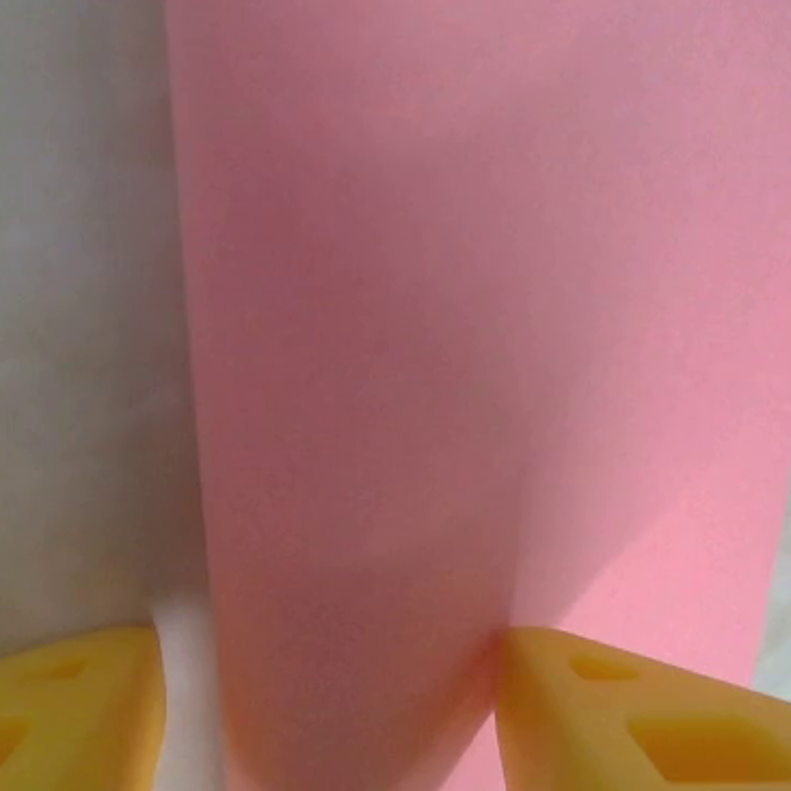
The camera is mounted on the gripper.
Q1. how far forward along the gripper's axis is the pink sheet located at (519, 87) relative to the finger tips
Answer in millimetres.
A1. 16 millimetres

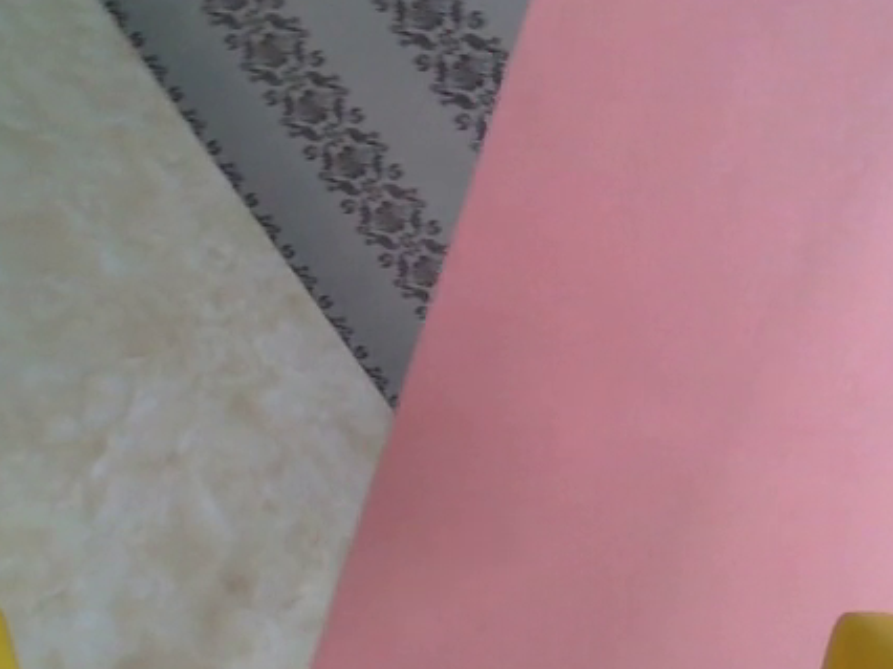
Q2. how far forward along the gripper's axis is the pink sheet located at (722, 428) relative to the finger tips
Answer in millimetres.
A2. 51 millimetres

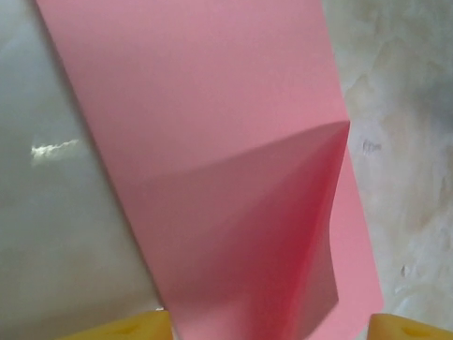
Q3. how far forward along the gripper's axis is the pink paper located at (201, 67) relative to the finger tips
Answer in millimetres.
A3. 45 millimetres

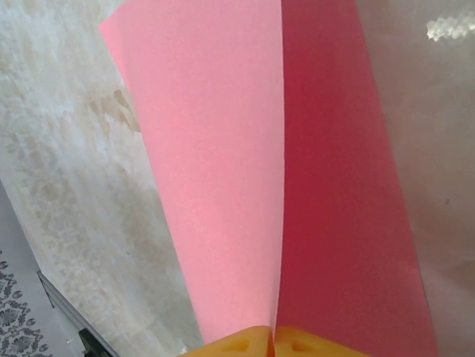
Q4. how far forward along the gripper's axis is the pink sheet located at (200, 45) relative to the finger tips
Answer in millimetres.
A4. 66 millimetres

